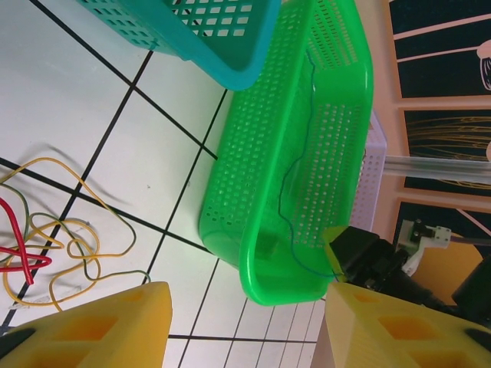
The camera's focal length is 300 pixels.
TCP line-up move for the teal basket at pixel (224,34):
left: 0.018 m and up: 0.073 m
the green basket at pixel (287,258) distance from fingertips:
0.390 m
camera depth of the teal basket at pixel (224,34):
0.232 m
